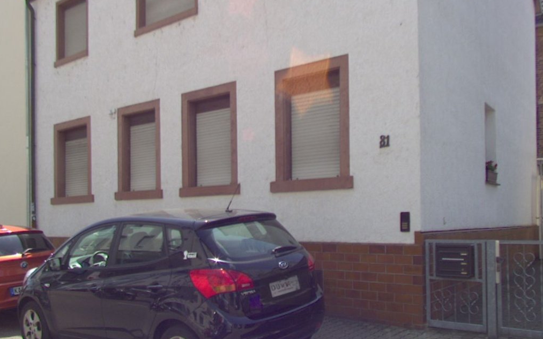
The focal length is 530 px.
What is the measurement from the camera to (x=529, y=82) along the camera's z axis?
1448cm

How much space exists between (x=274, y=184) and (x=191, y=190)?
1.87m

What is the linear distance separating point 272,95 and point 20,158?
327 inches

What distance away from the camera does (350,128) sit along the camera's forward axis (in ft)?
24.8

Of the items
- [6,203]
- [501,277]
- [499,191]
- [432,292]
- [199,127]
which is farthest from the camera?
[6,203]

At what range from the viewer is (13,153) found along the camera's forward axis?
13794 mm

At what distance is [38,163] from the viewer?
503 inches

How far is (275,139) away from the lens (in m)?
8.40

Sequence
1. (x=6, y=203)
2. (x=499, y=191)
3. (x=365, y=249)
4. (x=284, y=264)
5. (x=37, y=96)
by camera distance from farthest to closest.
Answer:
(x=6, y=203)
(x=37, y=96)
(x=499, y=191)
(x=365, y=249)
(x=284, y=264)

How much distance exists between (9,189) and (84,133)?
3.62 metres

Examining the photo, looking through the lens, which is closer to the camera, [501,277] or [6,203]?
[501,277]

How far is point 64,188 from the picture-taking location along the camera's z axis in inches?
484

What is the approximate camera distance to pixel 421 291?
674 cm

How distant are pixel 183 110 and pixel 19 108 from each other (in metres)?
6.38

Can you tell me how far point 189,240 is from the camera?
5138mm

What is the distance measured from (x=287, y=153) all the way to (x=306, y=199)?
817 mm

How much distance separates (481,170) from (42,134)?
32.1ft

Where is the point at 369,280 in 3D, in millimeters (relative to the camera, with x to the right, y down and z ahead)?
(1312, 1459, 7156)

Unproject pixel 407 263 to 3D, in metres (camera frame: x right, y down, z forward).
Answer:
(1.74, 1.18, 6.87)

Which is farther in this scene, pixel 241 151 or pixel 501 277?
pixel 241 151

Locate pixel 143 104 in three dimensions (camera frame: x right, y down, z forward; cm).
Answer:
(-247, -121, 1034)

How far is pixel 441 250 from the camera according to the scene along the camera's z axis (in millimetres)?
6610

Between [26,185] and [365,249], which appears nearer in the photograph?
[365,249]
